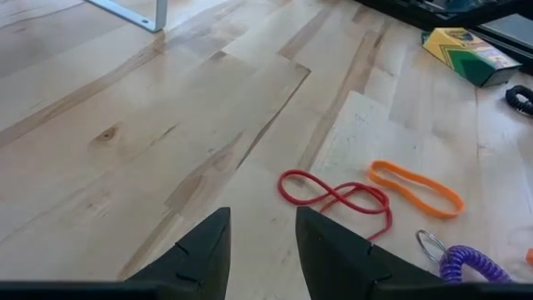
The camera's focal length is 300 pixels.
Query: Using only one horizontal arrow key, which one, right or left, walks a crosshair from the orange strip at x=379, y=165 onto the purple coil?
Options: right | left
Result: right
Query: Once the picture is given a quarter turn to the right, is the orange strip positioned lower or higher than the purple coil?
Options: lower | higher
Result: higher
